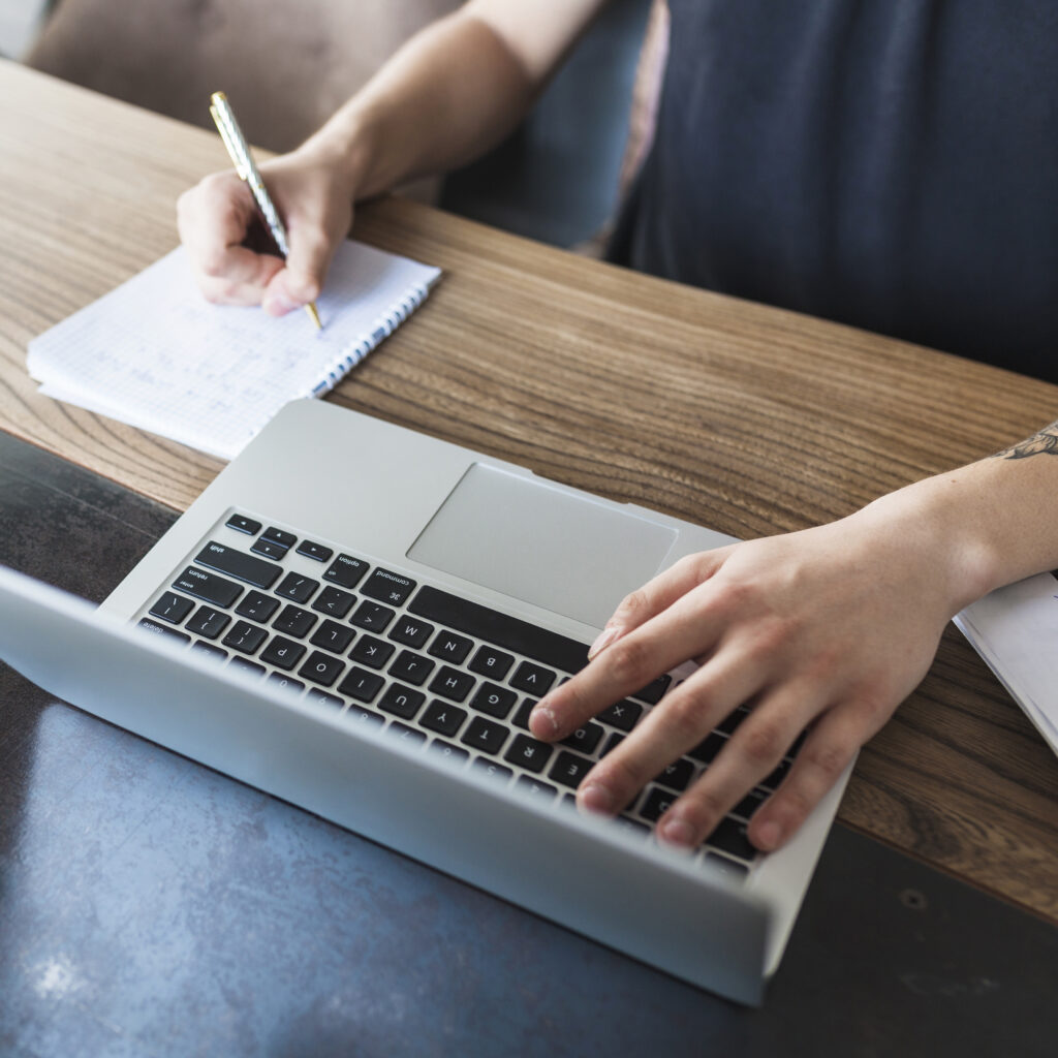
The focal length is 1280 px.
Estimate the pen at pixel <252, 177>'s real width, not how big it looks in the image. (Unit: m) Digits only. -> 0.011
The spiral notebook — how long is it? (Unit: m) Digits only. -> 0.216
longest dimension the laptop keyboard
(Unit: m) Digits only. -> 0.260
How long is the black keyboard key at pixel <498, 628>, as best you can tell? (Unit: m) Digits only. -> 0.080
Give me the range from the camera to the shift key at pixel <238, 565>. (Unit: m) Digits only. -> 0.567
